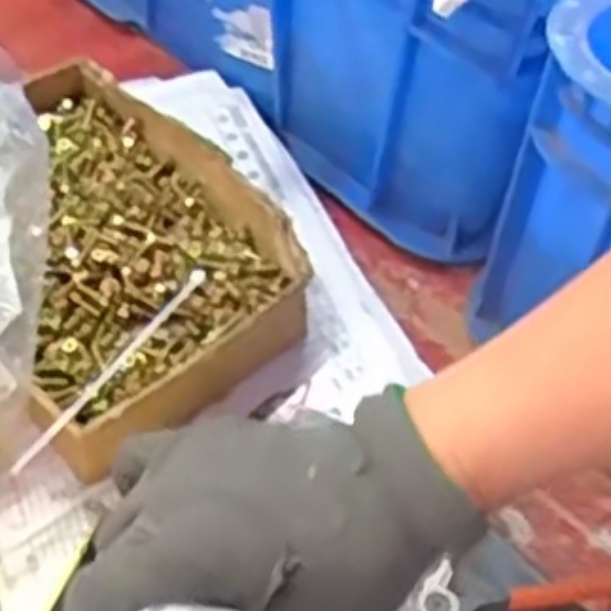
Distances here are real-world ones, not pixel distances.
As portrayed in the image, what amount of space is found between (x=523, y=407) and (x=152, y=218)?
0.957ft

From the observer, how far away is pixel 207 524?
34.6 centimetres

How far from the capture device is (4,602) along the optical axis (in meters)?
0.483

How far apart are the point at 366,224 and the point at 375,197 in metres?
0.017

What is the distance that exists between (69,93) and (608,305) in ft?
1.238

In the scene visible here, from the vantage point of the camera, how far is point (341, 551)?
0.353 meters

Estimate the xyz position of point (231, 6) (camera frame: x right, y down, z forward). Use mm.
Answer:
(-44, -176, 660)

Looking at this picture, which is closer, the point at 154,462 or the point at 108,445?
the point at 154,462

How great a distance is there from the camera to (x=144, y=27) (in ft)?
2.438

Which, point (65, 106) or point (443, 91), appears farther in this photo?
point (65, 106)

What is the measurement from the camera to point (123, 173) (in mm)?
610

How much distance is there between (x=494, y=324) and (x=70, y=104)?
26.6 centimetres

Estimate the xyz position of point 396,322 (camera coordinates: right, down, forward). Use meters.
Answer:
(0.048, 0.009, 0.608)

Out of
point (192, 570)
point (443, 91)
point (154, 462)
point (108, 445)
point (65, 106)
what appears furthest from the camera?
point (65, 106)

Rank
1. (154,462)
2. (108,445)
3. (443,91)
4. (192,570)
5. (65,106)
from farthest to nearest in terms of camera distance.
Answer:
(65,106) > (443,91) > (108,445) > (154,462) > (192,570)

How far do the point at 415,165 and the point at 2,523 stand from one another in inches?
11.43

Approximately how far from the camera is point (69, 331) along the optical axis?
1.798 feet

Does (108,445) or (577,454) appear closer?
(577,454)

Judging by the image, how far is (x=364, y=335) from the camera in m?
0.587

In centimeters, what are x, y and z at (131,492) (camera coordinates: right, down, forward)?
(-6.2, 6.6, 39.8)

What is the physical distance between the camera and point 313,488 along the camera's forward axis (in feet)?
1.191

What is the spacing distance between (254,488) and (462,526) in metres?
0.067

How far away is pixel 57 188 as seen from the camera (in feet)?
2.001
